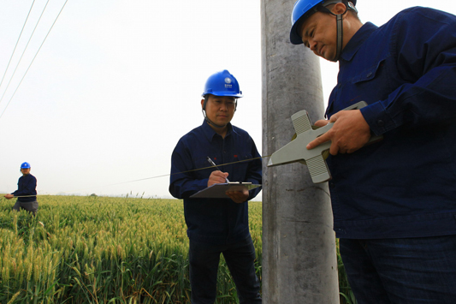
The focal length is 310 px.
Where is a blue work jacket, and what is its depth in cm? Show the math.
Location: (197, 178)
Edge pixels: (204, 121), (215, 244)
Apparent size = sqrt((215 - 204)**2 + (244 - 121)**2) = 123 px
Actual size ~ 76.5 cm
Depth = focal length * actual size / apparent size = 310 * 76.5 / 123 = 192.8 cm
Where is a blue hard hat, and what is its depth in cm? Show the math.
Location: (222, 85)
Edge pixels: (205, 83), (239, 87)
Apparent size = sqrt((239 - 205)**2 + (87 - 83)**2) = 34 px
Actual size ~ 22.0 cm
Depth = focal length * actual size / apparent size = 310 * 22.0 / 34 = 200.6 cm
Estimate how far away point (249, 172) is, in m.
2.04
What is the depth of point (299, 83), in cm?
143.0
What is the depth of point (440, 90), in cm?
92.6
